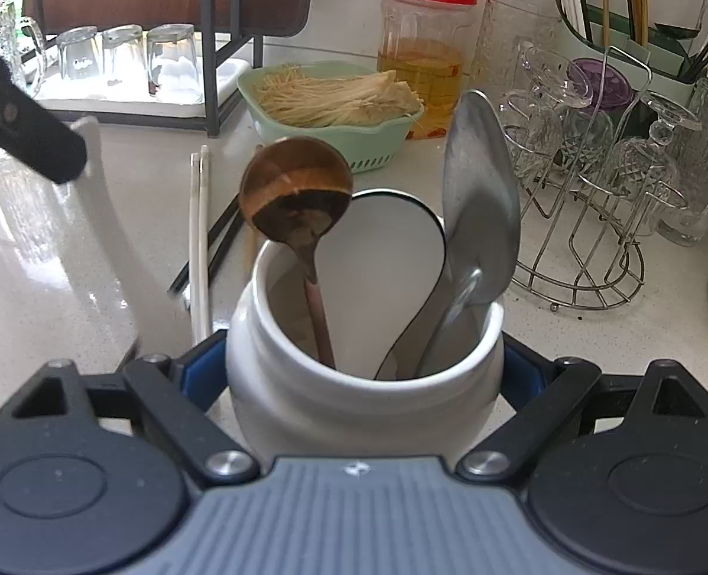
Which one's nearer, the point at (42, 230) or the point at (245, 396)?
=> the point at (245, 396)
If I'm looking through this camera, how far away is the point at (304, 315) in cm?
=> approximately 11.2 centimeters
Which would the camera see as farther away: the point at (276, 383) or the point at (426, 80)?
=> the point at (426, 80)
